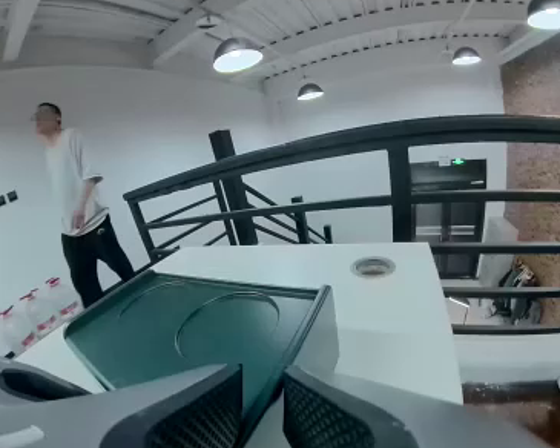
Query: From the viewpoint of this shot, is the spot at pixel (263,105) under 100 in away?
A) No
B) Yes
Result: A
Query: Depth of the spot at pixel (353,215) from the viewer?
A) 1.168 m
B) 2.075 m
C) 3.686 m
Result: C
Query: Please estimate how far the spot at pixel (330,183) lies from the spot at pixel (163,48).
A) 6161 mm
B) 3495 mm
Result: B
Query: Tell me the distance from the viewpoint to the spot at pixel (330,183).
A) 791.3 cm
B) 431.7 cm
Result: B
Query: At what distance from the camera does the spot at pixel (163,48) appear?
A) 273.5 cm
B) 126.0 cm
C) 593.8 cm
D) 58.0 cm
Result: A
